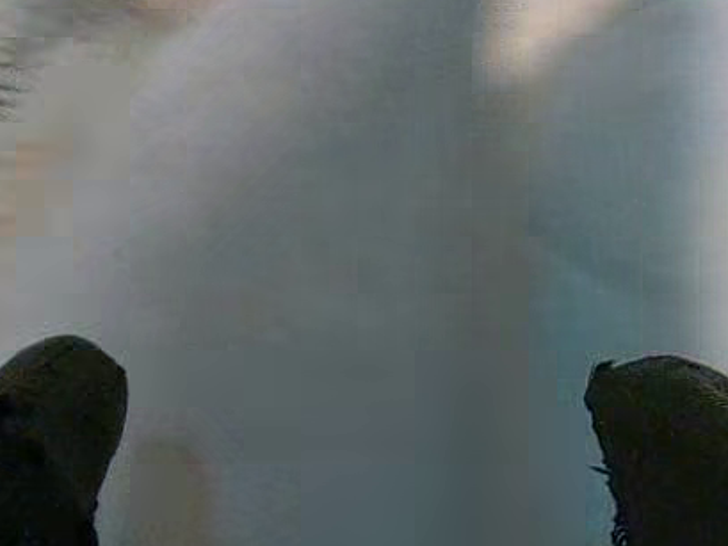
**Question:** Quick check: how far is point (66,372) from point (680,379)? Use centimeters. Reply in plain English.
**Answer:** Straight-line distance, point (66,372) to point (680,379): 7.6cm.

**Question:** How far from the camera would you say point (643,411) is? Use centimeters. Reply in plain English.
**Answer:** The estimated depth of point (643,411) from the camera is 9.2cm.

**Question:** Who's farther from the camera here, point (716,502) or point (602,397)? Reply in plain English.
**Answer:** Between point (602,397) and point (716,502), the one that lies farther from the camera is point (602,397).

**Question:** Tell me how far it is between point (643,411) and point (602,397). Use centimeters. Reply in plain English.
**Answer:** Point (643,411) and point (602,397) are 0.9cm apart.

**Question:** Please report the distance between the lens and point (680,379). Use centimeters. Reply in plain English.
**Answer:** By my estimate, point (680,379) is 9.0cm from the camera.

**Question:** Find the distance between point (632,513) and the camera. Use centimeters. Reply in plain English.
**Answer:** The range from the camera to point (632,513) is 9.2cm.

